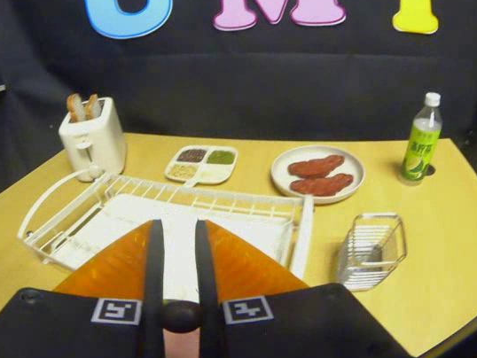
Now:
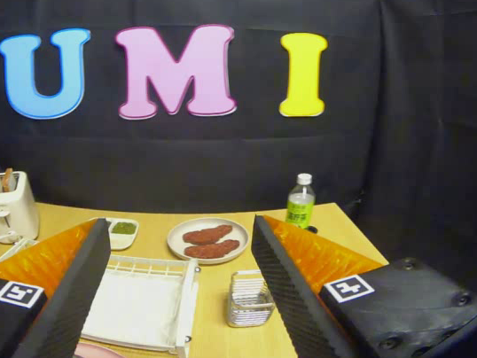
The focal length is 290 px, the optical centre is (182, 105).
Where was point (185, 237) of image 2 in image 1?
[291, 169]
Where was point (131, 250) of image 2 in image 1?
[229, 183]
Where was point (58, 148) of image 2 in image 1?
[148, 69]
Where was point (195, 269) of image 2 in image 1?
[310, 210]
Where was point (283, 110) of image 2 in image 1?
[396, 23]
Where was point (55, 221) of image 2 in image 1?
[143, 153]
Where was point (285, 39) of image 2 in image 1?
out of view
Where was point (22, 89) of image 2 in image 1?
[104, 9]
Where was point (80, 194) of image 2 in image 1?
[172, 120]
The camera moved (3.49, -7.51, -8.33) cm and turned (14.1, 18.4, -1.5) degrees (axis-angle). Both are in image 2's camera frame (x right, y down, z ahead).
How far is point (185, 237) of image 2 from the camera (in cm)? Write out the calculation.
In image 1: (291, 169)
Lens distortion: too large to triangulate
Depth by eye ~ 65.2 cm
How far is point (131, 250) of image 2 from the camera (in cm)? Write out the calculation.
In image 1: (229, 183)
Lens distortion: too large to triangulate
Depth by eye ~ 60.9 cm
